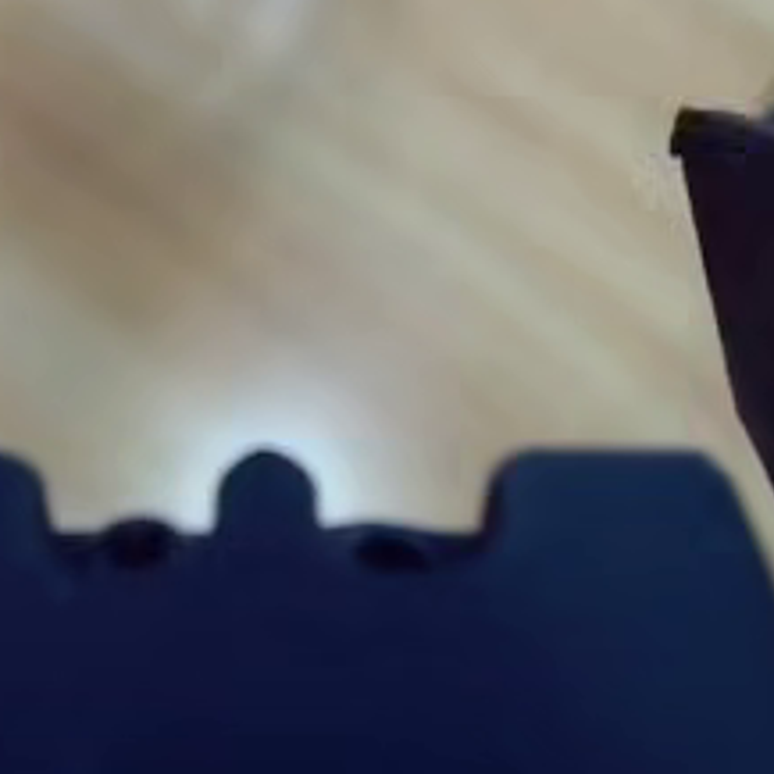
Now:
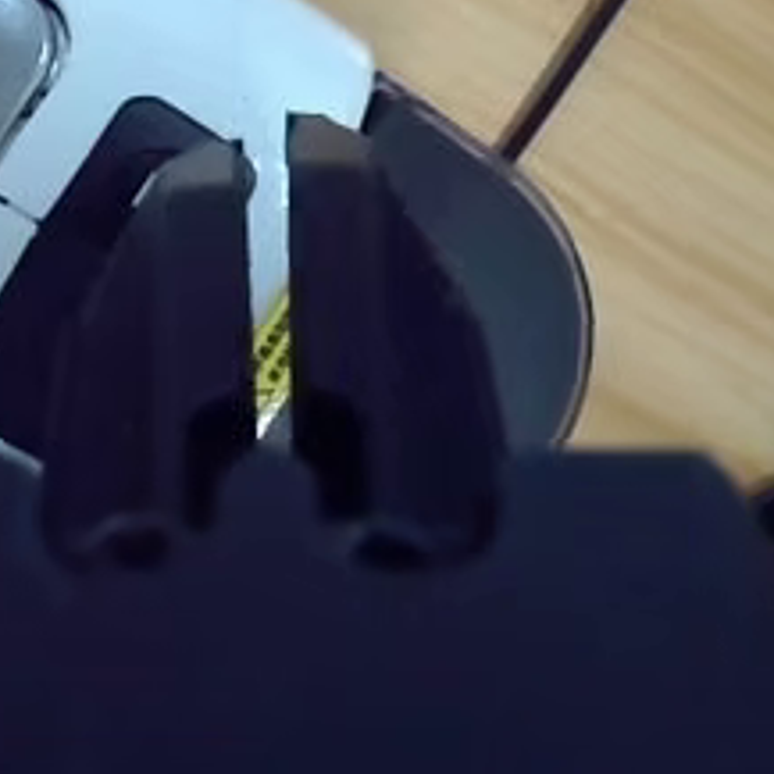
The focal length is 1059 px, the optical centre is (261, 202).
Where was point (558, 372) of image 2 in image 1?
out of view
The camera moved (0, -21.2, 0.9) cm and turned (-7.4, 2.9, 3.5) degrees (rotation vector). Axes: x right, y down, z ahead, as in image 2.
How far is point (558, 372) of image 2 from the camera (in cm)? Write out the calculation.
Match in image 1: out of view, so can't triangulate
Depth by eye ≈ 20.0 cm
